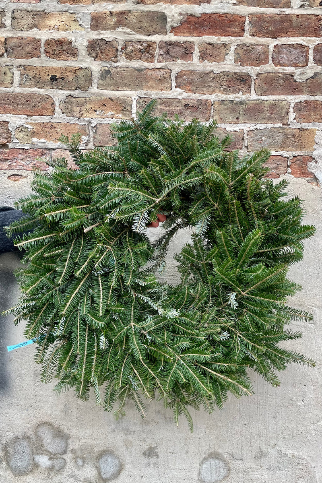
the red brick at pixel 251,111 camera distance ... 119.2 cm
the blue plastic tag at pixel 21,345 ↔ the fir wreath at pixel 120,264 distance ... 42.2 cm
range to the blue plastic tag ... 115.1 cm
